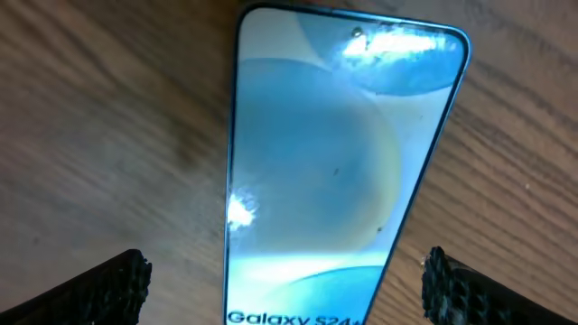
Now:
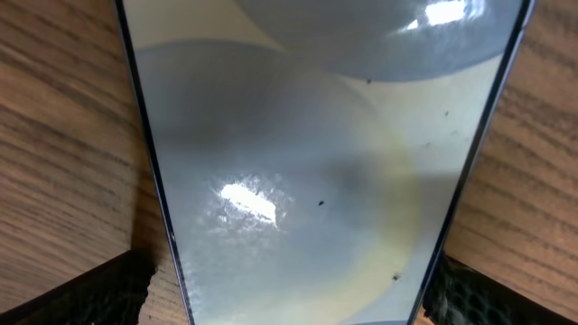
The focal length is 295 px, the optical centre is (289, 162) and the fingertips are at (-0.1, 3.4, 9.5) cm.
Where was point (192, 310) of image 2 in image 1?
[231, 250]
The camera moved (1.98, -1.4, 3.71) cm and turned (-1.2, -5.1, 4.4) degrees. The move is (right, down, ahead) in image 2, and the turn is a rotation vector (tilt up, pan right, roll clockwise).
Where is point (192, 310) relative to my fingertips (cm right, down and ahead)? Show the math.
Match in image 1: (231, 250)
Lens distortion: small
Without the rotation = (231, 250) rotated by (1.2, 5.1, -4.4) degrees = (265, 245)
Shift in x = 265 - 192 = 73 px
Pixels from centre = 265 - 289 = -24 px
Depth = (focal length * move right - pixels from centre * move ahead) / shift = (295 * 1.98 - (-24) * 3.71) / 73 = (584.1 - (-89.04)) / 73 = 673.14 / 73 = 9.2 cm
Right of the camera = (x - centre x) * depth / focal length = (192 - 289) * 9.2 / 295 = -3.0 cm
Down from the camera = (y - centre y) * depth / focal length = (310 - 162) * 9.2 / 295 = 4.6 cm
Offset = (right, down, depth) - fingertips = (-3.0, 4.6, 9.2) - (-0.1, 3.4, 9.5) = (-2.9, 1.2, -0.3) cm
Between the fingers? maybe
